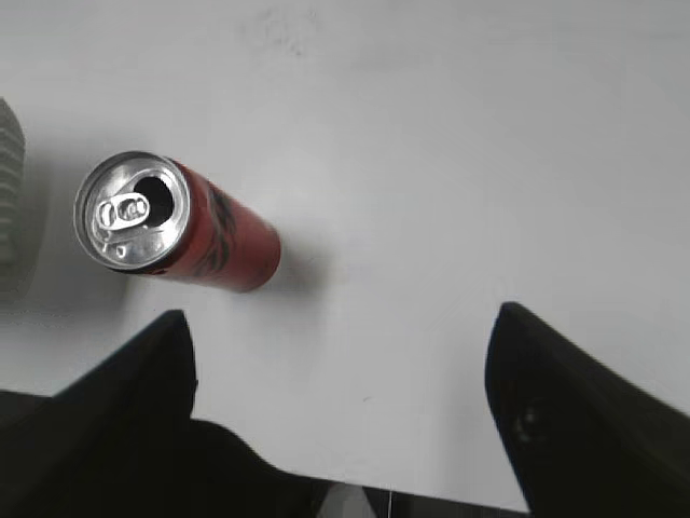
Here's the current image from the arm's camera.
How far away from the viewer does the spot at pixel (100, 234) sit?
0.241 m
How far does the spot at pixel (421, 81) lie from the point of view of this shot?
0.389 m
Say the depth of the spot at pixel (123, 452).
0.084 m
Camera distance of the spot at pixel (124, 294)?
0.394 m
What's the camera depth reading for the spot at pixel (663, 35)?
0.371 m
